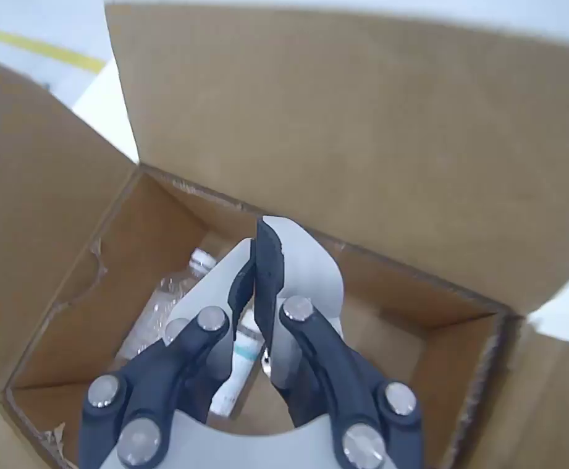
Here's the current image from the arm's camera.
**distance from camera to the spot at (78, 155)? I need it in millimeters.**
209 mm

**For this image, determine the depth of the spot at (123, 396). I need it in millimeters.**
64 mm

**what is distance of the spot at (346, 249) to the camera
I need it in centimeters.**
19 cm

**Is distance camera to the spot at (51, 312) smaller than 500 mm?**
yes

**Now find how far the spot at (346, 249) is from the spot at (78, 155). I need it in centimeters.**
21 cm

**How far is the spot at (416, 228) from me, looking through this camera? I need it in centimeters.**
16 cm

